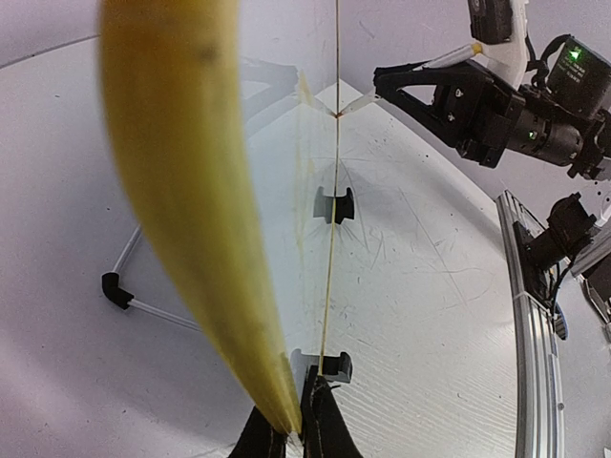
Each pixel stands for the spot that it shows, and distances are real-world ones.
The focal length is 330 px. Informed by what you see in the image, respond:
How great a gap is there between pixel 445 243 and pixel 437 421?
0.233 m

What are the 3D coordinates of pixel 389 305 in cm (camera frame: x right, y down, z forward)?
(8.3, 7.5, 28.1)

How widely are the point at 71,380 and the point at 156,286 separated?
0.274 feet

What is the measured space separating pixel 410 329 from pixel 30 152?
368 millimetres

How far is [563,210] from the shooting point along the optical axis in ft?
1.337

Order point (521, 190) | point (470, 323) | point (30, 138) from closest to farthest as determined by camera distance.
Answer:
point (30, 138), point (470, 323), point (521, 190)

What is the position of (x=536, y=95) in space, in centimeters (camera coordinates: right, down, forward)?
(19.9, -10.6, 20.6)

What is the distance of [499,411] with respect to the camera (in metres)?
0.258

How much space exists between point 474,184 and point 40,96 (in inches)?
29.83

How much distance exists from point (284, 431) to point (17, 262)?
19.8 centimetres

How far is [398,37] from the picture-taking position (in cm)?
53.9

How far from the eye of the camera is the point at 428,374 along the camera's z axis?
0.823 feet

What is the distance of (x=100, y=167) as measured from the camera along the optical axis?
229mm

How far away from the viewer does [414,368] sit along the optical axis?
0.816 feet

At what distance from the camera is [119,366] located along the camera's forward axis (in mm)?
155

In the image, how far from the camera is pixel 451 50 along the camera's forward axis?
510mm

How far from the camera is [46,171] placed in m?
0.201

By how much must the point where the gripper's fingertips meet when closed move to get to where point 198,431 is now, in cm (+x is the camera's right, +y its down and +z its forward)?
(-5.7, 6.7, 6.0)

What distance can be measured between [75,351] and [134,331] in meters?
0.039

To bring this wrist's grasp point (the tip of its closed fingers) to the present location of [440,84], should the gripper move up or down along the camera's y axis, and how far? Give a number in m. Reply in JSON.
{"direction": "up", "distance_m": 0.154}

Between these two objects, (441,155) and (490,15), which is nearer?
(490,15)

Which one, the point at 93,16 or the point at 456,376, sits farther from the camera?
the point at 93,16

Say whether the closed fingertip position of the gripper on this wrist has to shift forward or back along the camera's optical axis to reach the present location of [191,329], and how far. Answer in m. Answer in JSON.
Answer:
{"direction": "forward", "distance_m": 0.098}

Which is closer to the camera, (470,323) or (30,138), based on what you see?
(30,138)

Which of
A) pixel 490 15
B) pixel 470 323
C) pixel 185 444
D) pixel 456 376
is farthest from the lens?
pixel 470 323

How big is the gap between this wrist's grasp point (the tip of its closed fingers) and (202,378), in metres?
0.108

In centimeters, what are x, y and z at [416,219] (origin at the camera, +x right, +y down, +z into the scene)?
(15.1, -0.4, 39.4)
